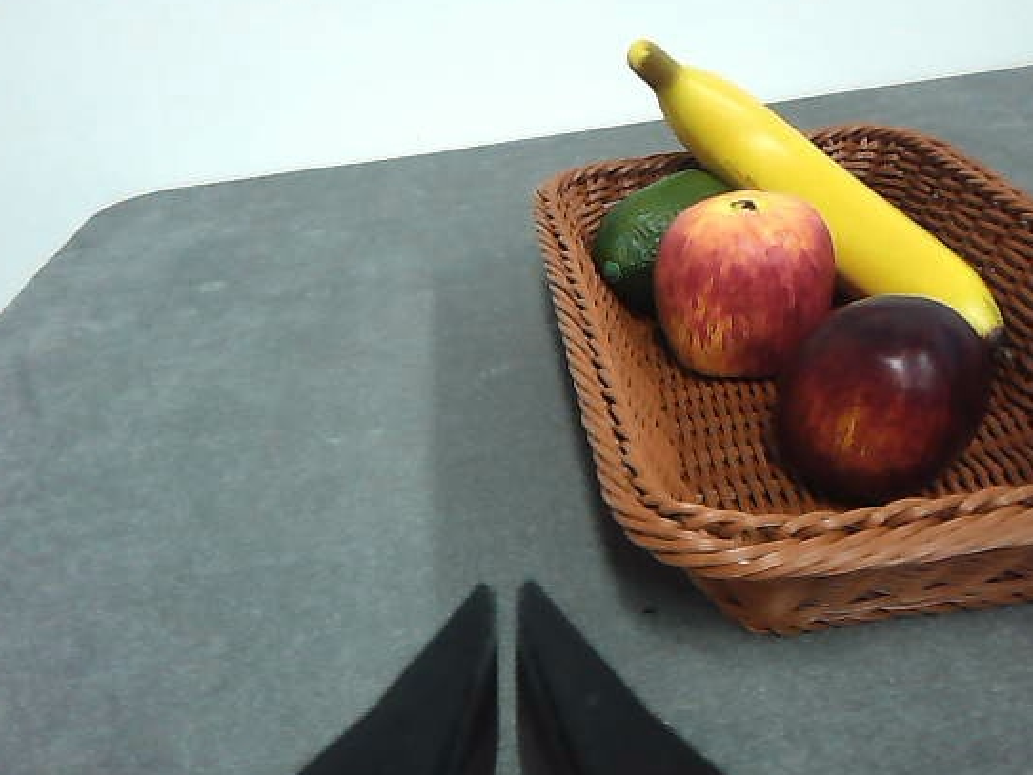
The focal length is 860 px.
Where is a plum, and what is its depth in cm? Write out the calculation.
Position in the image: (885, 397)
Opposite edges: (800, 477), (962, 316)
Size in pixels = √((962 − 800)² + (477 − 316)²) = 228 px
True size ≈ 6.9 cm
Depth = focal length × true size ÷ size in pixels = 860 × 6.9 ÷ 228 = 26.0 cm
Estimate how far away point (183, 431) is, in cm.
39.1
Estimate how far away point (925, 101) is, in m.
0.667
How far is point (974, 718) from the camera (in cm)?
22.7
